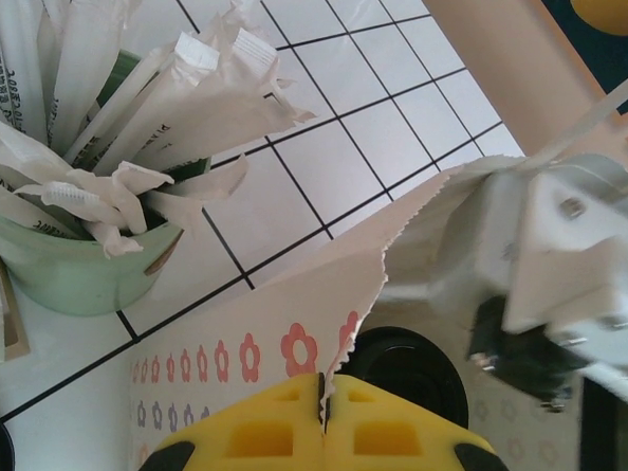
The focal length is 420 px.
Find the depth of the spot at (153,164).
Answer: The spot at (153,164) sits about 207 mm away.
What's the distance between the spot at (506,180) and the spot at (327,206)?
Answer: Best guess: 316 mm.
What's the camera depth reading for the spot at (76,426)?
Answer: Close to 271 mm.
